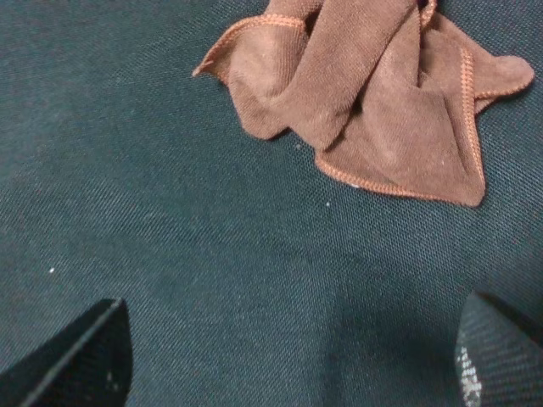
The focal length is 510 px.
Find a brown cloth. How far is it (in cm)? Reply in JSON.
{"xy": [373, 102], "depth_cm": 25.5}
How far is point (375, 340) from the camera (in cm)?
30.4
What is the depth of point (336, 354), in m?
0.306
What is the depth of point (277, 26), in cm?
25.1
